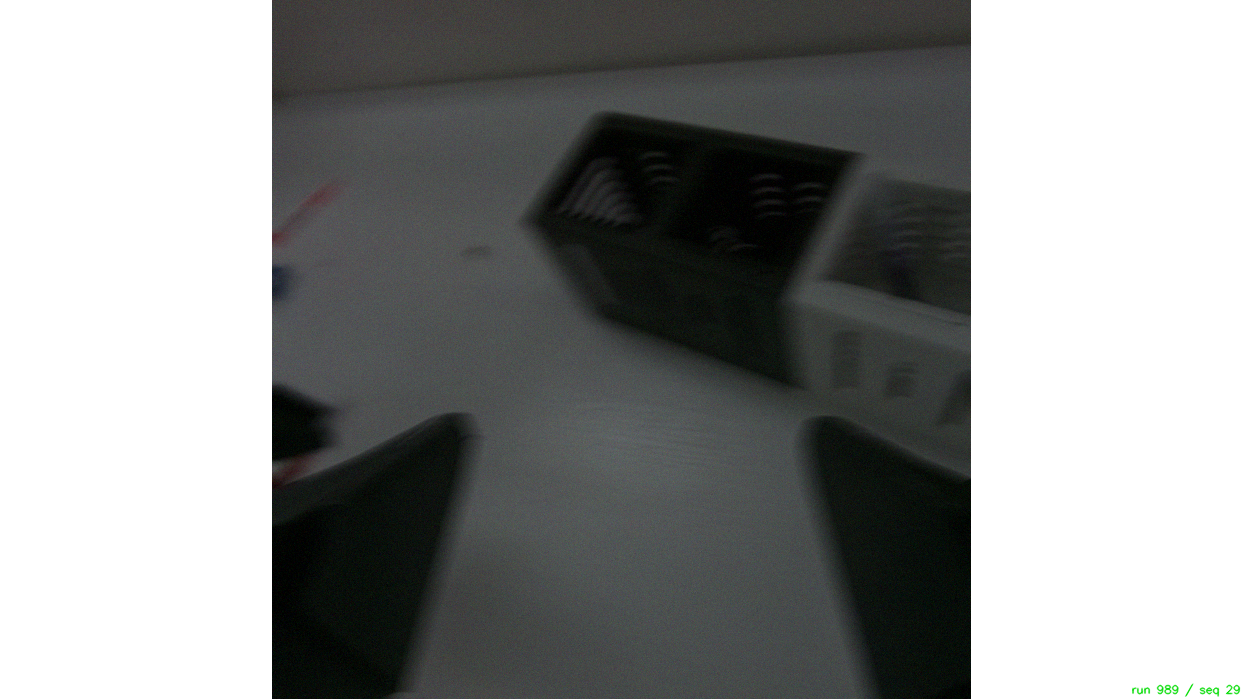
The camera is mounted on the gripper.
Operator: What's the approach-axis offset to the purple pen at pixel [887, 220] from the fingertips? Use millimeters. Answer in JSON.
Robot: {"value_mm": 185}
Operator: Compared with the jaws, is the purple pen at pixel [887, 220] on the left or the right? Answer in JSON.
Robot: {"value": "right"}
